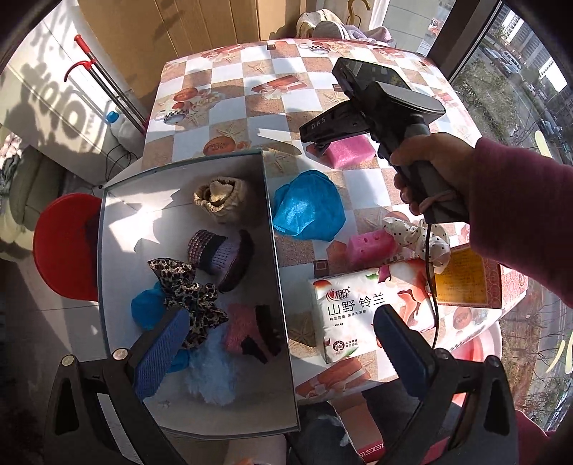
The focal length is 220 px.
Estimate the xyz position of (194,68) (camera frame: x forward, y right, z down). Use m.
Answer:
(0.352, -0.197, -0.399)

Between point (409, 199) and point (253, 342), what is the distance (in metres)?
0.212

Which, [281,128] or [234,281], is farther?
[281,128]

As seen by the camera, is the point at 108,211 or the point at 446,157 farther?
the point at 108,211

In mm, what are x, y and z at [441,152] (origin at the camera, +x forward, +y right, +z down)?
(119, 117, -67)

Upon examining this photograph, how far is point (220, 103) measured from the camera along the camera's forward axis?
1.096 ft

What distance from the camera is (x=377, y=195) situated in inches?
11.93

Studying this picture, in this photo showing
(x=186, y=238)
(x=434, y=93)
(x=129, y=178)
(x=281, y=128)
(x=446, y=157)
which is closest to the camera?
(x=446, y=157)

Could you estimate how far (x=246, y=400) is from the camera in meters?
0.228

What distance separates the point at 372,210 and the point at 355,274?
0.406ft

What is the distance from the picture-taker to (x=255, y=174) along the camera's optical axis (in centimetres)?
24.5

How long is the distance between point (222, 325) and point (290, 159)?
0.247 meters

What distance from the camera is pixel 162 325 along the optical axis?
8.6 cm

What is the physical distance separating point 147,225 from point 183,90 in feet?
0.974

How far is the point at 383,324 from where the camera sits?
0.094m

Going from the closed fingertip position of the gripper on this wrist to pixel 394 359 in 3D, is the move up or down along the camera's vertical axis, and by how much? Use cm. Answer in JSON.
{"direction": "down", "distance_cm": 1.8}

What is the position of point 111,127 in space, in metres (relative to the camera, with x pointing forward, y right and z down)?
(0.736, -0.850, -0.582)

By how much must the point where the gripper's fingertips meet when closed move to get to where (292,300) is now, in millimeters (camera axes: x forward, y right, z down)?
(146, 14, 38)

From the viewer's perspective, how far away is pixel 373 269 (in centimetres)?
22.6

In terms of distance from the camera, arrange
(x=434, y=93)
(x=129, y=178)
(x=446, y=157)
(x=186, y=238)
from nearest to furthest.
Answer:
(x=446, y=157)
(x=129, y=178)
(x=186, y=238)
(x=434, y=93)

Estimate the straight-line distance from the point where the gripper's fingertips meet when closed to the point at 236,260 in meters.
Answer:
0.115

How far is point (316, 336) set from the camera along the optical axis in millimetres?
253

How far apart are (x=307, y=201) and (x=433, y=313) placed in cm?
20.7

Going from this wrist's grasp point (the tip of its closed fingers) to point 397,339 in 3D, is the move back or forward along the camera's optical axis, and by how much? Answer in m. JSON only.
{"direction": "back", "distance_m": 0.051}

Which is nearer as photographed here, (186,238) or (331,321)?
(331,321)

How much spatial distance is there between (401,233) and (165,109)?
1.518 feet

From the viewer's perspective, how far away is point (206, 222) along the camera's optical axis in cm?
29.2
